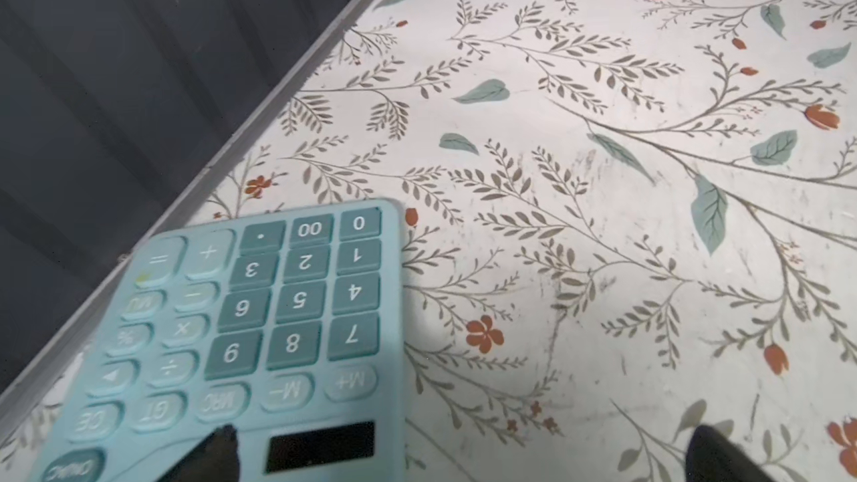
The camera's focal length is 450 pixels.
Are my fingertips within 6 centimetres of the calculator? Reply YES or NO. NO
